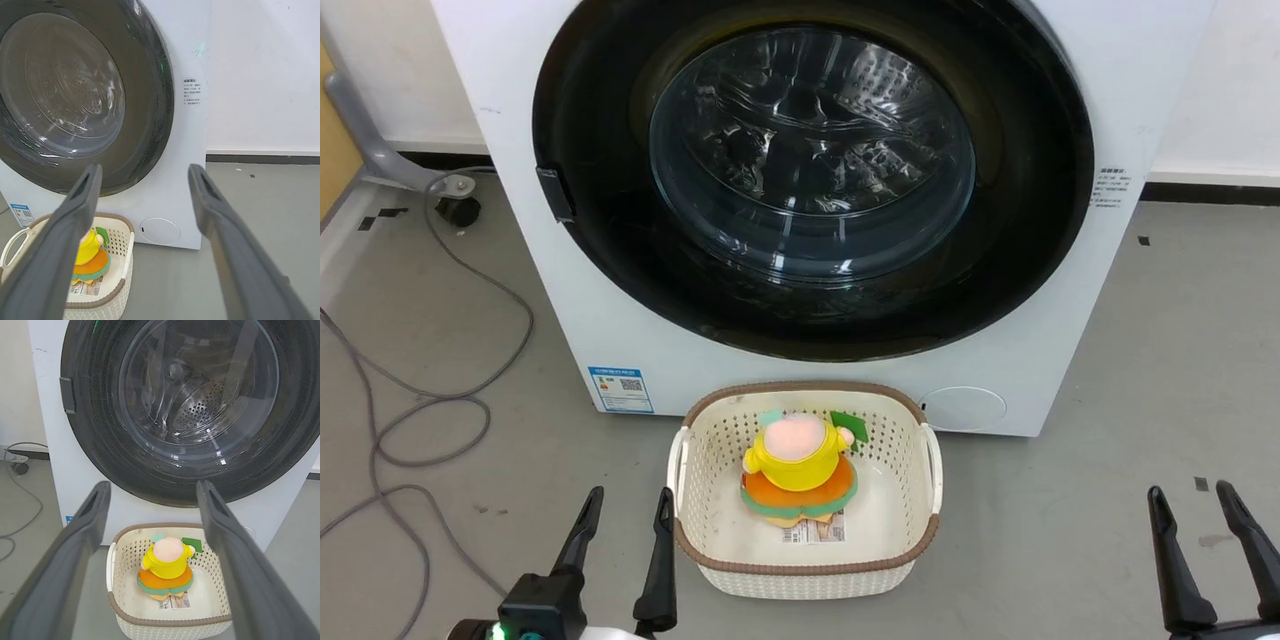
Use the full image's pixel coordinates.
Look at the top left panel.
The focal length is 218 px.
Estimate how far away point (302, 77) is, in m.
0.781
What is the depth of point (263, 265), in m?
0.062
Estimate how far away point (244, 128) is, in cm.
92.3
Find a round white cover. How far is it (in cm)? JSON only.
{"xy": [160, 231], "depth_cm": 61.0}
